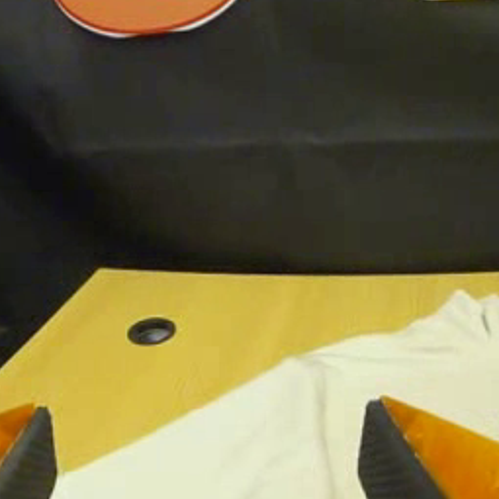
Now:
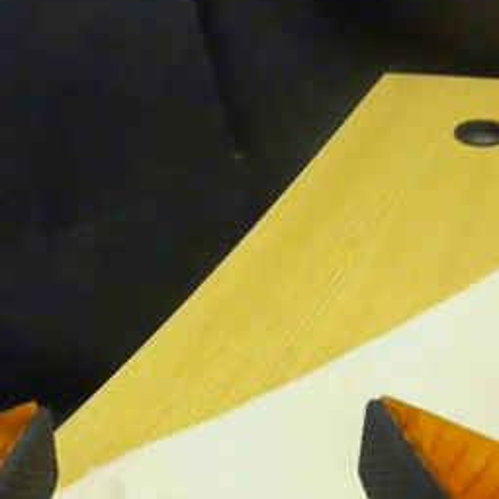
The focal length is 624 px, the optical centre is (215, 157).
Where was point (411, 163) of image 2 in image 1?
[81, 363]
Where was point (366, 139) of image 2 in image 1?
[56, 338]
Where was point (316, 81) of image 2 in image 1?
[43, 270]
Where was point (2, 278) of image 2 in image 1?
out of view
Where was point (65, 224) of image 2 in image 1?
out of view
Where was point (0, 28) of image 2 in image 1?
out of view
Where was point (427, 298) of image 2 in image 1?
hidden
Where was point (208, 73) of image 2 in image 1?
out of view
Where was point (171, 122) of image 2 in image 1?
out of view
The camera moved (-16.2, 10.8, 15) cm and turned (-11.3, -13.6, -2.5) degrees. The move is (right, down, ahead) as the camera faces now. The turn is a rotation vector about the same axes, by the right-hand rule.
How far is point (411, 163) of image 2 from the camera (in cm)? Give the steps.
Match in image 1: (81, 363)
Lens distortion: too large to triangulate
Depth by eye ≈ 51.3 cm
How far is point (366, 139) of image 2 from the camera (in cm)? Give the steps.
Match in image 1: (56, 338)
Lens distortion: too large to triangulate
Depth by eye ≈ 57.1 cm
